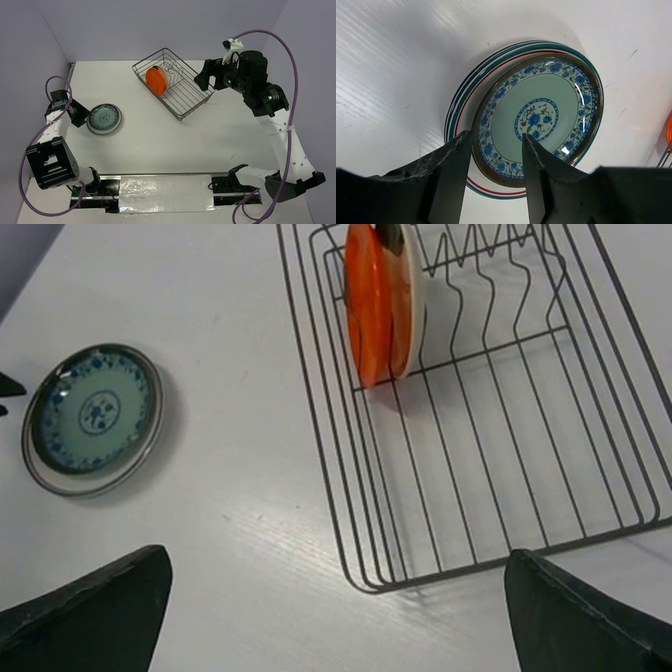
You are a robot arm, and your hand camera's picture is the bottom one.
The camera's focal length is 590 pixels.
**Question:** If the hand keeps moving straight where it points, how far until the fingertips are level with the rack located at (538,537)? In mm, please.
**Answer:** 209 mm.

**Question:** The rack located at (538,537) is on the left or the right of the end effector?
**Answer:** Right.

